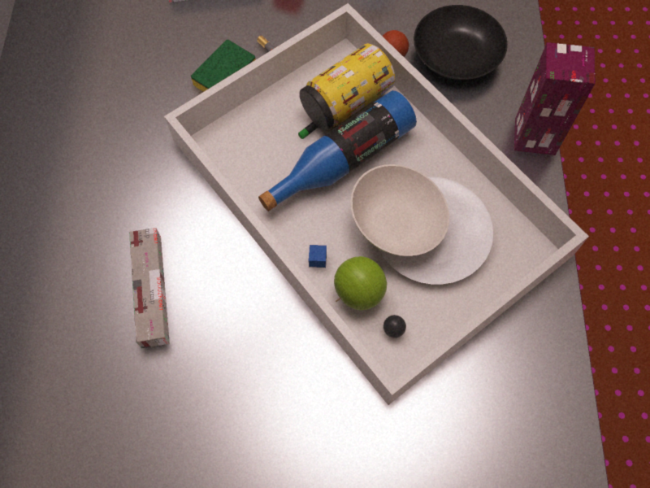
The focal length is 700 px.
Prompt: Of the bowl at (460,41) and the ball at (394,326), which is a longer way from the camera? Return JSON.
Response: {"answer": "bowl"}

Prompt: Of the spot at pixel (314,118) and the spot at pixel (551,28), which is a longer way from the camera? Return JSON.
Response: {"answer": "spot at pixel (551,28)"}

Prompt: For this image, is the camera closer to the spot at pixel (483,63) or not, when compared with the block at (317,256)? Return JSON.
Response: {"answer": false}

Prompt: Find out if the box at (149,288) is farther than 600 millimeters from the camera
Return JSON.
Response: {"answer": true}

Prompt: Please compute the straight-line distance between the box at (149,288) and the block at (317,256). Give it in millimetres. A rough figure will do. Return JSON.
Response: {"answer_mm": 271}

Prompt: Find the distance between the spot at pixel (257,211) and the camera. Give it in millimetres. A rough figure will do. Return JSON.
Response: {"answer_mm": 1188}

Prompt: Checking: how far is the spot at pixel (477,241) from my camera right now (millimetres)? A rough figure will do. Return JSON.
Response: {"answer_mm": 1148}

